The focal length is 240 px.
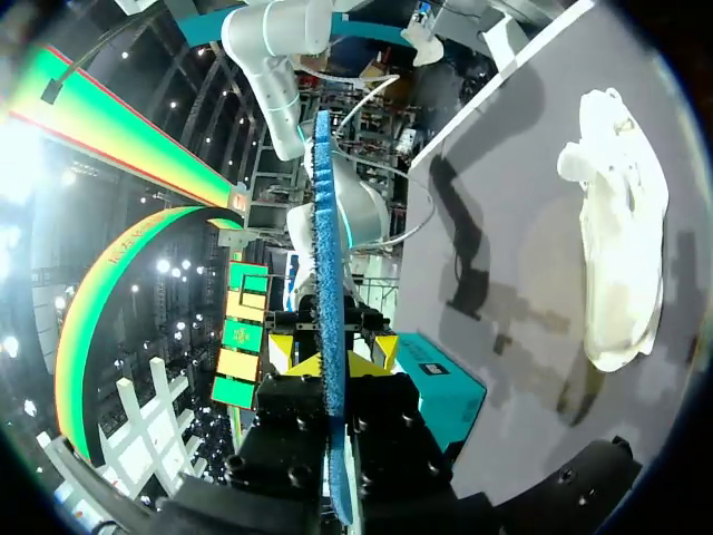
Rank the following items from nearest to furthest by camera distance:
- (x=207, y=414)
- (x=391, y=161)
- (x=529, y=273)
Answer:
(x=529, y=273), (x=391, y=161), (x=207, y=414)

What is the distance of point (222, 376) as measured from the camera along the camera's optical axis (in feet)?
20.473

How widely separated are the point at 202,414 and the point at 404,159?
8453mm

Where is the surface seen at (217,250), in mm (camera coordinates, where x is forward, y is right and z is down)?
(6266, -3908, -493)

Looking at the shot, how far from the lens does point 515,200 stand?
331mm

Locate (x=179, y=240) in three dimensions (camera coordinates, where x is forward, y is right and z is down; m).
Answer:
(4.539, -4.011, -0.631)

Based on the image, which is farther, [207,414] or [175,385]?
[207,414]

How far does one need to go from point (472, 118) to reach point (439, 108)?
2179 mm

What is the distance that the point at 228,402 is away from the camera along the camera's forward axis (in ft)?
18.990

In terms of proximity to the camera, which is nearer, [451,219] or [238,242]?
[451,219]

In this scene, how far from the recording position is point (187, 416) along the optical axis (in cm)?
437.1

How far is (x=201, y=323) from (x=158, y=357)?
6.253 feet

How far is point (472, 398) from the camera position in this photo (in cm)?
33.3

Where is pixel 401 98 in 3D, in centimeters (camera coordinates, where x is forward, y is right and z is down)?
(278.7, 78.3, -249.1)

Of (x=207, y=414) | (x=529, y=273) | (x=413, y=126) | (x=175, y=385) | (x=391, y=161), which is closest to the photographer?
(x=529, y=273)

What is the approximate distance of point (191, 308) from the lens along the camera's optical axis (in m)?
5.299

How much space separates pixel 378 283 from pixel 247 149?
5.792m

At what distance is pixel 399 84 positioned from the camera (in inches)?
107.53

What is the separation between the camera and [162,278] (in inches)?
161.31

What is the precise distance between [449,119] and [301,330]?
2393 mm

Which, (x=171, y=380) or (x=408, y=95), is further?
(x=171, y=380)

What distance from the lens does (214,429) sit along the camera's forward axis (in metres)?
5.563

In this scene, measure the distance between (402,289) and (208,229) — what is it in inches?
252.26
